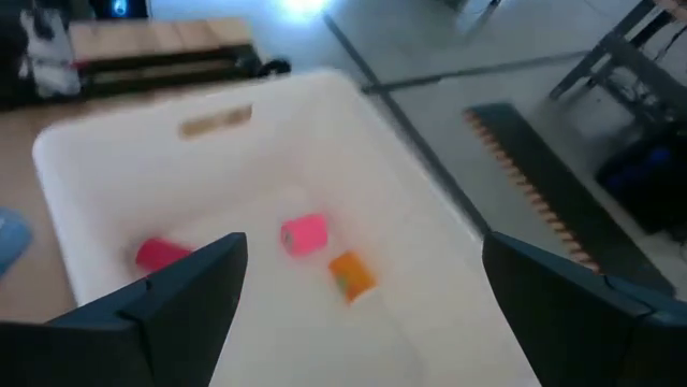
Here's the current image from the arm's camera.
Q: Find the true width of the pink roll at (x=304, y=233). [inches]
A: Best guess: 2.7 inches.
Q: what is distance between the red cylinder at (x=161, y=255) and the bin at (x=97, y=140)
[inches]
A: Somewhere around 6.8 inches.
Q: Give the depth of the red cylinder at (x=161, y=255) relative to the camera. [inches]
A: Around 16.6 inches.
